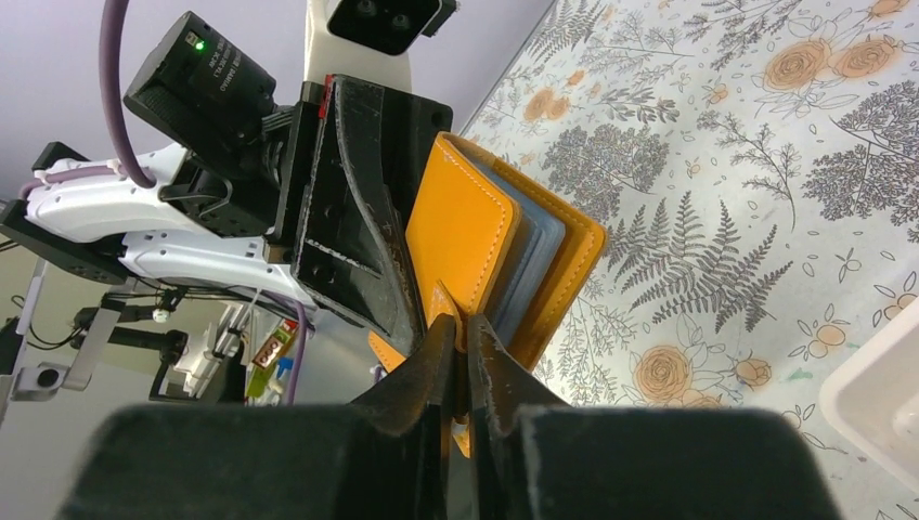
Prompt: The white tray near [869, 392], left or right of the fingertips, and how much?
Response: Right 17.3 centimetres

